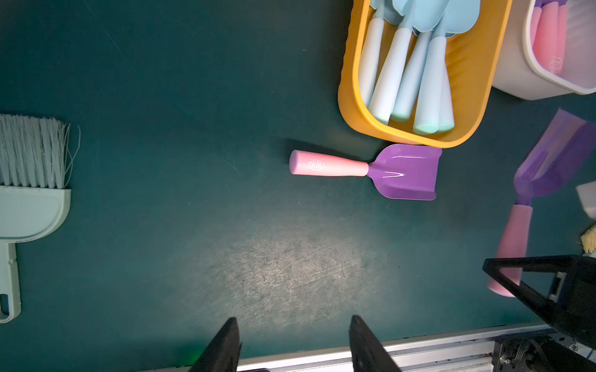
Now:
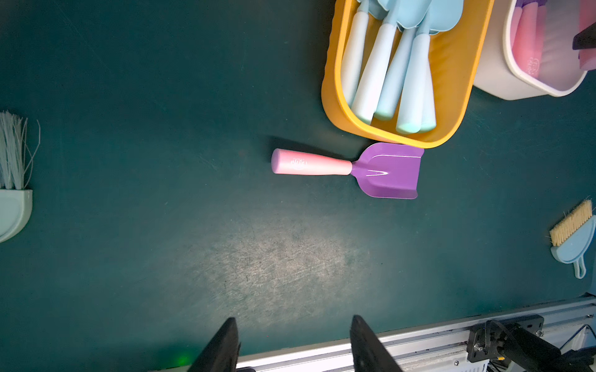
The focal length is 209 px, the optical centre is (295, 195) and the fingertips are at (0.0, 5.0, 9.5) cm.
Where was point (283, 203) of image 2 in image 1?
[300, 204]
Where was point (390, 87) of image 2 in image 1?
[406, 89]
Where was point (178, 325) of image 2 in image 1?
[197, 322]
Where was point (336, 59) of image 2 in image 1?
[354, 63]
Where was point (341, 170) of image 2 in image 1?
[357, 171]
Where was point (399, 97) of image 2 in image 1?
[416, 99]
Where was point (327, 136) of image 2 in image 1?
[343, 138]
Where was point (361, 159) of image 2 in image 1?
[377, 161]
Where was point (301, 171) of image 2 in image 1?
[318, 172]
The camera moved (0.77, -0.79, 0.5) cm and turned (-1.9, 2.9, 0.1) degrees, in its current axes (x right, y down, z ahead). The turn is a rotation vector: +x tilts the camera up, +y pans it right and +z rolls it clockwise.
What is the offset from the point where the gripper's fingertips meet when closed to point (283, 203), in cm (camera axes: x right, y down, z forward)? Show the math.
In image 1: (300, 204)
Lens distortion: small
With the camera's turn undone = (300, 204) rotated by (1.9, -2.9, -0.1) degrees = (289, 197)
Disparity in x = 289 − 283 = 6 px, too small to triangulate
Depth by eye ≈ 26.5 cm
Right of the camera = (x − centre x) × depth / focal length = (283 − 295) × 26.5 / 209 = -1.5 cm
Down from the camera = (y − centre y) × depth / focal length = (203 − 195) × 26.5 / 209 = 1.0 cm
Offset = (right, down, depth) − fingertips = (-1.5, 1.0, 26.5) − (0.0, 5.0, 9.5) = (-1.5, -4.0, 17.0) cm
Between the fingers? no
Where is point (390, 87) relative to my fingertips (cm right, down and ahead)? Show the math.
In image 1: (406, 89)
Lens distortion: small
With the camera's turn undone = (406, 89) rotated by (1.9, -2.9, -0.1) degrees = (394, 83)
Disparity in x = 394 − 390 = 4 px, too small to triangulate
Depth by eye ≈ 25.2 cm
Right of the camera ≈ 11.5 cm
Down from the camera ≈ -12.3 cm
Offset = (right, down, depth) − fingertips = (11.5, -12.3, 25.2) − (0.0, 5.0, 9.5) = (11.5, -17.3, 15.7) cm
Between the fingers? no
